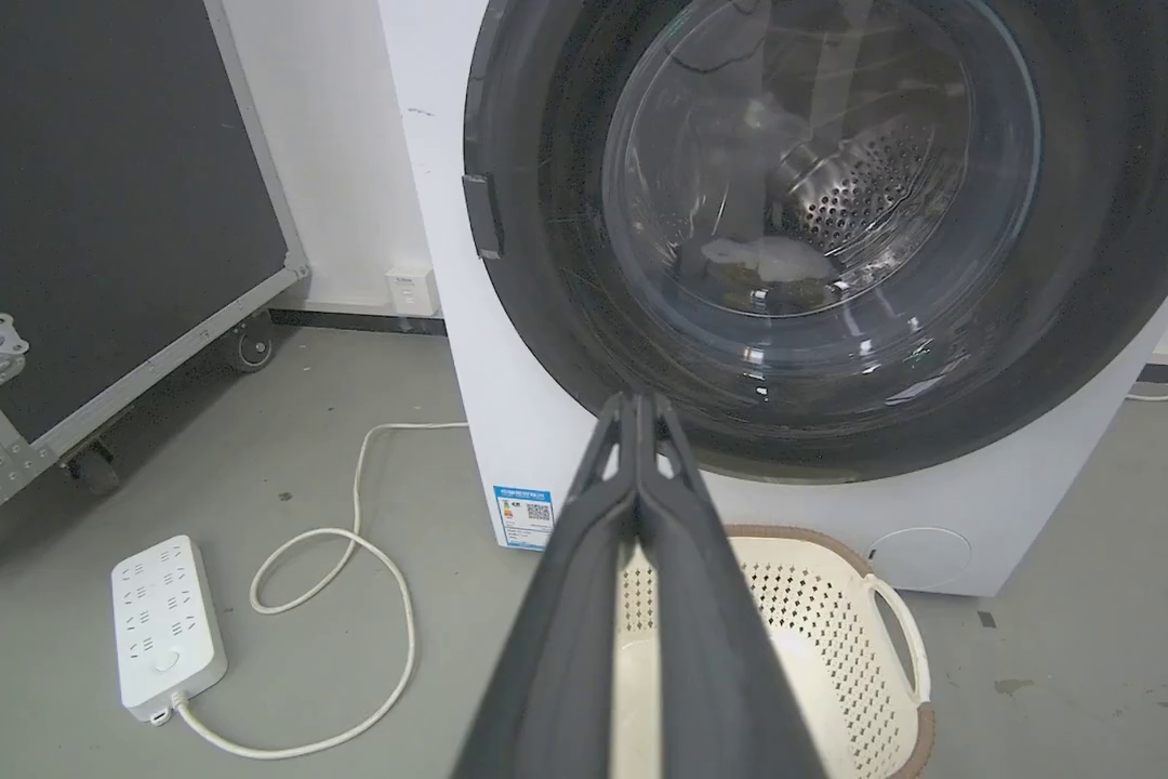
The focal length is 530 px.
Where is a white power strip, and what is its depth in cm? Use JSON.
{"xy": [170, 656], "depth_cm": 56.1}
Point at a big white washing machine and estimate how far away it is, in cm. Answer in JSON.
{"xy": [838, 218], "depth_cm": 41.9}
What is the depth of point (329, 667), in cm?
58.4
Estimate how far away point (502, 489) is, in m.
0.611
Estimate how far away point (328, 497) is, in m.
0.796
